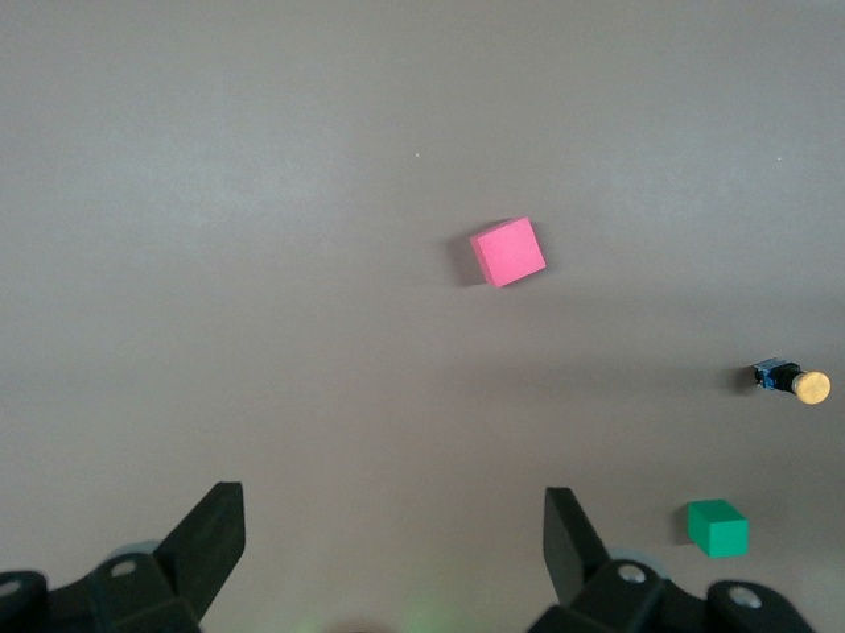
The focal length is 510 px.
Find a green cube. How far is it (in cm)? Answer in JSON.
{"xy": [717, 528], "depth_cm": 63.6}
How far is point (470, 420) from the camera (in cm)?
64.7
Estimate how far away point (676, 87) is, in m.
0.590
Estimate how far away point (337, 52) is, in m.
0.566
